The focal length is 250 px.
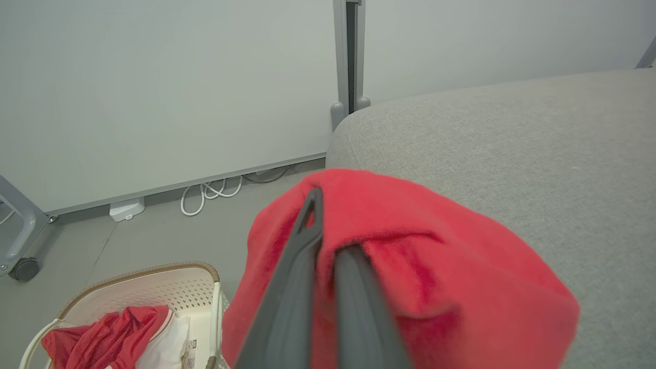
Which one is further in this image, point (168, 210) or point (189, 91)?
point (168, 210)

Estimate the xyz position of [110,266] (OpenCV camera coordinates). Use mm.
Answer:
(-576, 224, 647)

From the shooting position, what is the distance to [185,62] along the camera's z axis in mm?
551

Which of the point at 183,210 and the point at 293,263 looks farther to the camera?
the point at 183,210

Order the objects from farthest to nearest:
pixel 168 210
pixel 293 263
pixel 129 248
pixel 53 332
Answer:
pixel 168 210 → pixel 129 248 → pixel 53 332 → pixel 293 263

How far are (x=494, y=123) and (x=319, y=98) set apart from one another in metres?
0.451

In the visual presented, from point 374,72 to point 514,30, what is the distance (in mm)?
406

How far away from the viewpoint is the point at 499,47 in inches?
27.01

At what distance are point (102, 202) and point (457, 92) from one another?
3.230ft

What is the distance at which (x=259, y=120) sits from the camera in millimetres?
684

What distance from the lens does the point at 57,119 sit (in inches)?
22.02

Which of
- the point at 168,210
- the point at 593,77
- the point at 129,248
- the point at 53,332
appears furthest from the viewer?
the point at 168,210

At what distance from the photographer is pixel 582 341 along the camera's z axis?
153 mm

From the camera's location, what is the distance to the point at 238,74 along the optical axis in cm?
59.3

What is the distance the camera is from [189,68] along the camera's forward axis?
0.561 meters

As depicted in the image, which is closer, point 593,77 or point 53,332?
point 53,332

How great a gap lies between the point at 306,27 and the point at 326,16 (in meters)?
0.051

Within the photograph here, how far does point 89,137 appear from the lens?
23.84 inches

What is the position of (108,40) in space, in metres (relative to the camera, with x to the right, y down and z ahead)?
(-0.446, -0.295, 0.489)

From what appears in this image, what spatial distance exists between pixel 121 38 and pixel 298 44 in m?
0.370

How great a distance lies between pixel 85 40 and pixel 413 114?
2.160 ft

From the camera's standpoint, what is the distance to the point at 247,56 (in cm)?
57.3

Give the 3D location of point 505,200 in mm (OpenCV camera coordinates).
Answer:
(174, 17, 237)
